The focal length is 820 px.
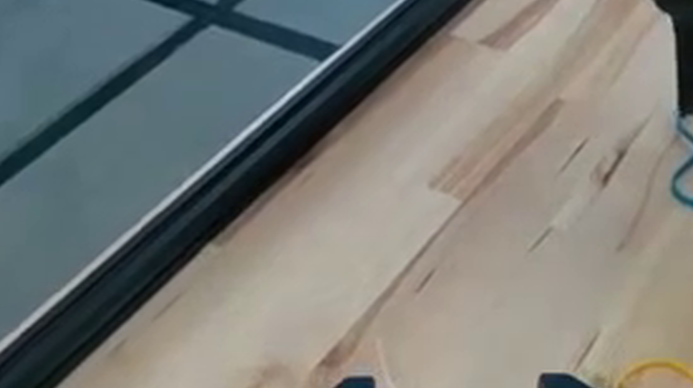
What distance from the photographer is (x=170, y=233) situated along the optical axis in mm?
400

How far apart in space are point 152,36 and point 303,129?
189.9 cm

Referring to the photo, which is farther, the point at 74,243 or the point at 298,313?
the point at 74,243

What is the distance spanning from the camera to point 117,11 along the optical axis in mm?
2357

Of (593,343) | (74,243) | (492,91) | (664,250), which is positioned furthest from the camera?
(74,243)

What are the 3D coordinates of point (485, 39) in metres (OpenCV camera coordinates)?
(0.084, -0.092, 0.496)

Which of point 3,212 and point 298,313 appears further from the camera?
point 3,212

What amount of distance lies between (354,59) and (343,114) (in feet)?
0.12

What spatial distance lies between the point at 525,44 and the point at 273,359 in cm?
24.9

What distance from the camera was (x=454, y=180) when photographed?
411mm

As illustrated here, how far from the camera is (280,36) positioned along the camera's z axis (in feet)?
7.00

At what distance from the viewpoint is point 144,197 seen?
1770 millimetres

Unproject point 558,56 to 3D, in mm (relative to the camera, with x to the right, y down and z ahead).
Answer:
(122, -78, 471)

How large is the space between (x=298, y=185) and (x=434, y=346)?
0.13 metres

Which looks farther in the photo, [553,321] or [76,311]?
[76,311]

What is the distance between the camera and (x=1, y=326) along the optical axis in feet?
5.14

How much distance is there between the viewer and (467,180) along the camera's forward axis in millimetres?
410

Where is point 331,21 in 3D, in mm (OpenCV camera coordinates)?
(-35, -438, 2150)

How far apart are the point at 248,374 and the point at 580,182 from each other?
0.18 meters

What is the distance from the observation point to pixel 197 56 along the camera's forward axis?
2.13 m

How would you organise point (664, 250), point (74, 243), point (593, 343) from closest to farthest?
point (593, 343)
point (664, 250)
point (74, 243)

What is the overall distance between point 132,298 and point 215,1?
79.91 inches

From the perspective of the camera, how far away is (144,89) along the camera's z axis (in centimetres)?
206.7
